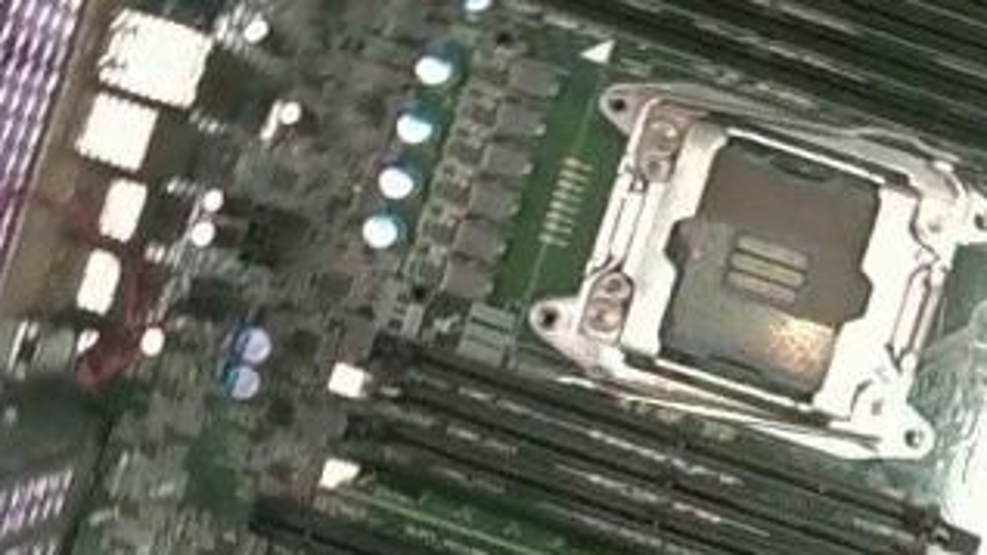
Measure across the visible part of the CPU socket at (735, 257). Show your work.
Physical size: about 8.3 cm
Edge pixels: (607, 216), (932, 321)
Apparent size = sqrt((932 - 607)^2 + (321 - 216)^2) = 342 px
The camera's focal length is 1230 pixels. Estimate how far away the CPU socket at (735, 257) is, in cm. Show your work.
Depth = focal length * physical size / apparent size = 1230 * 8.3 / 342 = 29.9 cm
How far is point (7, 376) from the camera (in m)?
0.284
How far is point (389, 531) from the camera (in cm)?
30.2
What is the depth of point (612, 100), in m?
0.303
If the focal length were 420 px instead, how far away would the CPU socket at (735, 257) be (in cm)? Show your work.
Depth = focal length * physical size / apparent size = 420 * 8.3 / 342 = 10.2 cm
